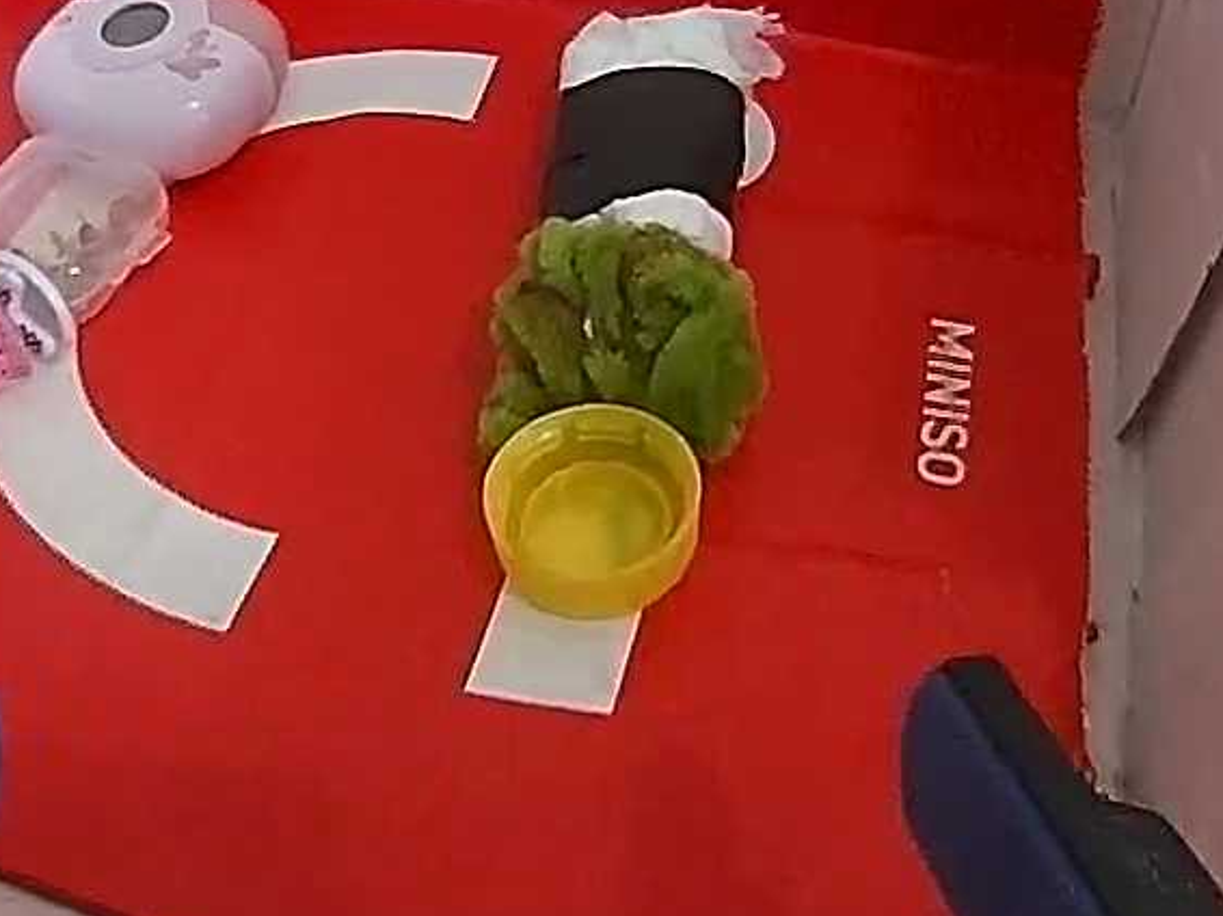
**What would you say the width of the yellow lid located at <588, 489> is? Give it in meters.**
0.030 meters

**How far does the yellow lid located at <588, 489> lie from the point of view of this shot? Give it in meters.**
0.192 meters

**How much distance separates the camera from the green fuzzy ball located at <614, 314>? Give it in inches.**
7.7 inches

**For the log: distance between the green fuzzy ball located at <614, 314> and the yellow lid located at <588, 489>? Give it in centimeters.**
2.6 centimeters

